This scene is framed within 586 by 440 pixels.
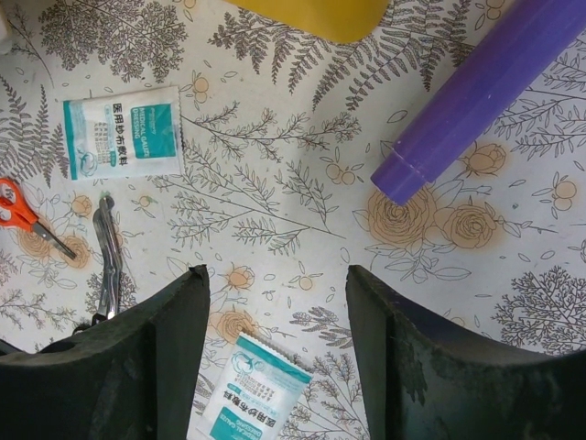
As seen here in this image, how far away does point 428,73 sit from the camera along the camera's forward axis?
0.229m

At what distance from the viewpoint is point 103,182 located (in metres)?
0.295

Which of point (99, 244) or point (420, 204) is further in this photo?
point (99, 244)

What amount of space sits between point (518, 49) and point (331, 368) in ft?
0.717

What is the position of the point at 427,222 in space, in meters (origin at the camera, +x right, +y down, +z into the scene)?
(0.081, 0.001, 0.243)

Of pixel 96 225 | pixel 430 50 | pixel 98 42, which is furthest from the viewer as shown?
pixel 96 225

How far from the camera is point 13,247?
32.9cm

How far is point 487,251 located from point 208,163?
0.611 feet

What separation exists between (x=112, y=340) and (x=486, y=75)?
0.202 meters

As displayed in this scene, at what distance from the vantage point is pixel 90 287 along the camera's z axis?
315 millimetres

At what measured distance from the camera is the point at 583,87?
213 mm

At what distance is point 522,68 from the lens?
19.3 cm

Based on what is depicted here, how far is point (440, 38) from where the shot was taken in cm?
22.5

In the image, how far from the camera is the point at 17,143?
309 millimetres

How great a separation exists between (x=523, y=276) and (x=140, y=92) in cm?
27.3

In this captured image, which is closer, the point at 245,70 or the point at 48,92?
the point at 245,70

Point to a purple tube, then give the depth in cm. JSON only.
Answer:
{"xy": [483, 92], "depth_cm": 19.8}

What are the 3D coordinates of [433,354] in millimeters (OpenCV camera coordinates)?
(24, 23, 68)
